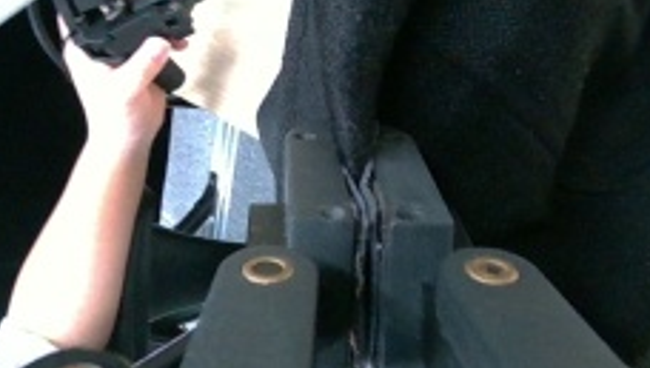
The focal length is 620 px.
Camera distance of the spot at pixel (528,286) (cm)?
It's about 7.1 cm away.

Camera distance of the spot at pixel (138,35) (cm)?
Its depth is about 42.0 cm.

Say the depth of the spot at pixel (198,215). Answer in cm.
Its depth is about 152.0 cm.

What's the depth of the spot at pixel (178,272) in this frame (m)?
0.596 m from the camera.

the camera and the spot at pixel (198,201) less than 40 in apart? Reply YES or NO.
NO

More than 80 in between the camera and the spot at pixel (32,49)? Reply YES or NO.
NO

